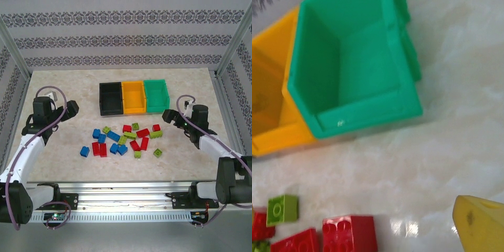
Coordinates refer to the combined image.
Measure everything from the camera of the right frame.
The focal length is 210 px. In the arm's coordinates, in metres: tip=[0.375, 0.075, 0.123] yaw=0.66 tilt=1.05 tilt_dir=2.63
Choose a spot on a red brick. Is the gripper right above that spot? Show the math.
Red brick: at (350, 231)
Where the gripper would land: (425, 218)
Offset right in the picture ≈ -0.052 m
Offset up in the picture ≈ -0.009 m
Picture right, in the arm's axes = (cos(yaw), sin(yaw)) = (cos(0.66), sin(0.66)) = (0.790, 0.613)
Picture up, in the arm's axes = (-sin(yaw), cos(yaw)) = (-0.613, 0.790)
Move = offset right × picture right + offset up × picture up = -0.052 × (0.790, 0.613) + (-0.009) × (-0.613, 0.790) = (-0.036, -0.039) m
Goal = tip + move = (0.375, 0.075) + (-0.036, -0.039) = (0.339, 0.036) m
Distance to move = √((-0.036)² + (-0.039)²) = 0.053 m
Lined up (within 0.02 m)? 0.053 ≥ 0.02, so no
